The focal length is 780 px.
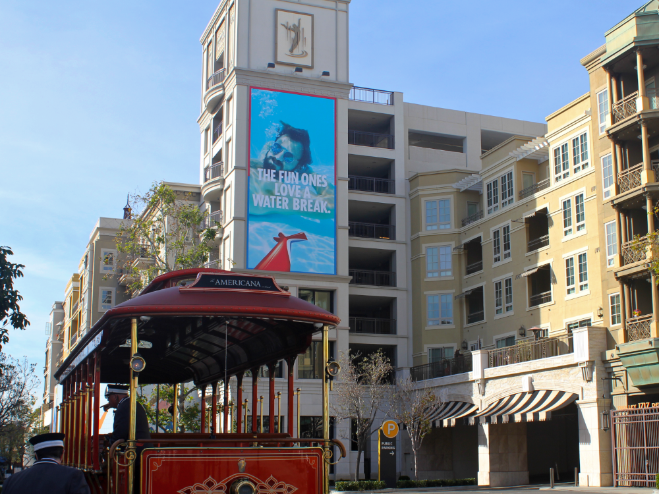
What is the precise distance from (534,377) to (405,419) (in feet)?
26.6

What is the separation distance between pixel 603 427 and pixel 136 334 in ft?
78.8

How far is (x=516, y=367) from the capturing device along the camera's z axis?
1389 inches

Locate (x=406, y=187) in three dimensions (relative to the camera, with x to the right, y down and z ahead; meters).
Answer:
(4.94, -3.84, 50.44)

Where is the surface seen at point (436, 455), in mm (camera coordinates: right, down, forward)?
(5977, 11641, 43750)

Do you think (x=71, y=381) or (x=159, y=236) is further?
(x=159, y=236)

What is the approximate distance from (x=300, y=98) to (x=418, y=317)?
49.3 feet

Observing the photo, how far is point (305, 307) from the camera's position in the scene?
11.5 m

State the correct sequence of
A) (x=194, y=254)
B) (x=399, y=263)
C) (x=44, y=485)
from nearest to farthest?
1. (x=44, y=485)
2. (x=194, y=254)
3. (x=399, y=263)

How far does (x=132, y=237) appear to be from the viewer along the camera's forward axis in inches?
1355

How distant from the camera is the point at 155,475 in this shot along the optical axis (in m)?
9.93

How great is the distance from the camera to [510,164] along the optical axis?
41906 millimetres

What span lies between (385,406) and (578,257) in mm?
14894

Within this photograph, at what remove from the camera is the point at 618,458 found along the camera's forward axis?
28.7 m

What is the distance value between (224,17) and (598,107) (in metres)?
26.6

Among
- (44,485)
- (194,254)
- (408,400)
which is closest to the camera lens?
(44,485)

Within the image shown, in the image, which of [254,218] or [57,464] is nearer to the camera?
[57,464]

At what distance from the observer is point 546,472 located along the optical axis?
143 ft

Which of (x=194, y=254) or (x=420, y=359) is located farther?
(x=420, y=359)

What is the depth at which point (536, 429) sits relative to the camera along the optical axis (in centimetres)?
4312

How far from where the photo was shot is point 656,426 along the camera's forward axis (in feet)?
87.0

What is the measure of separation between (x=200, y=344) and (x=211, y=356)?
921 mm

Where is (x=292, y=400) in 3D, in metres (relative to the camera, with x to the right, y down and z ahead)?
(-0.62, 2.57, 13.08)
